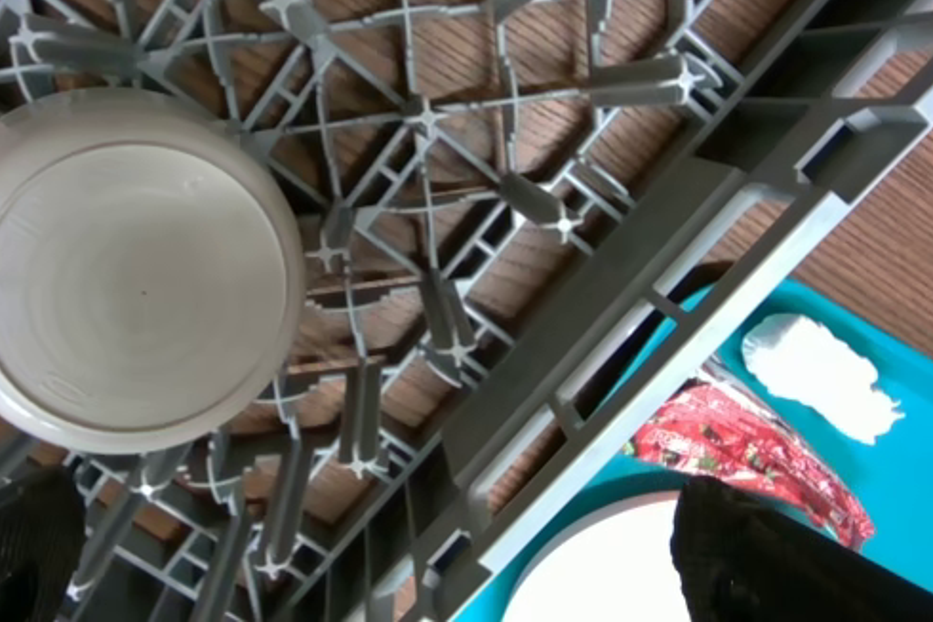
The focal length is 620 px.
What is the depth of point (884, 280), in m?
0.29
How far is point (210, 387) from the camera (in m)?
0.18
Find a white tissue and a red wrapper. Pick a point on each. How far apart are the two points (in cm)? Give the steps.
White tissue: at (812, 371), depth ≈ 27.0 cm
Red wrapper: at (714, 434), depth ≈ 29.6 cm
Difference in the image plane ≈ 4.5 cm
Depth difference = 29.6 - 27.0 = 2.6 cm
Distance = √(difference in the image plane² + depth difference²) = √(4.5² + 2.6²) = 5.2 cm
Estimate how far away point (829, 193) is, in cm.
17.9
